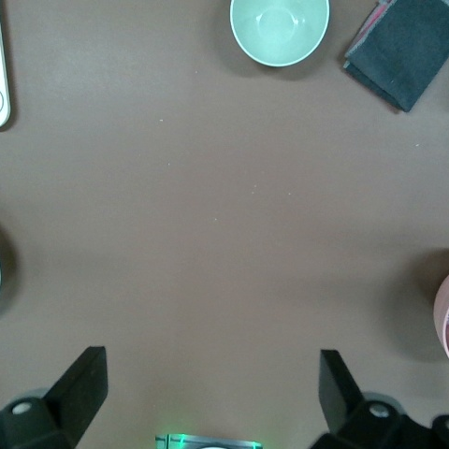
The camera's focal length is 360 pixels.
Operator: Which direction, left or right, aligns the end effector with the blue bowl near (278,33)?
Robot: right
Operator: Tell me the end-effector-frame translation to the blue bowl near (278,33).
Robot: right: 0.064 m, up: 0.275 m, forward: 0.342 m
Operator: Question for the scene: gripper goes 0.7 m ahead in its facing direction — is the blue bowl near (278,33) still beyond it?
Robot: no
